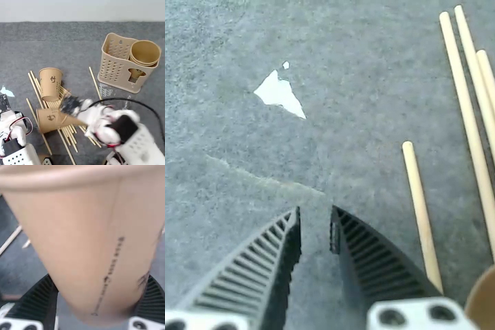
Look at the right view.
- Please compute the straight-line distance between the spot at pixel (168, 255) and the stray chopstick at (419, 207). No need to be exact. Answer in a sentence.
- A straight line from the spot at pixel (168, 255) to the stray chopstick at (419, 207) would be 13 centimetres long.
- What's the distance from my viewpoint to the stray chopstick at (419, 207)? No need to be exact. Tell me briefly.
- The depth of the stray chopstick at (419, 207) is 15 centimetres.
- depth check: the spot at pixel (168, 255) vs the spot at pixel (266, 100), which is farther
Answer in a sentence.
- Between the spot at pixel (168, 255) and the spot at pixel (266, 100), the more distant from the lens is the spot at pixel (266, 100).
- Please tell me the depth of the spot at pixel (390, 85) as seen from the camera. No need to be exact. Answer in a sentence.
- From the lens, the spot at pixel (390, 85) is about 18 centimetres away.
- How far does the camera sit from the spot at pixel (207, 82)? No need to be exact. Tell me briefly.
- The spot at pixel (207, 82) sits 19 centimetres from the camera.
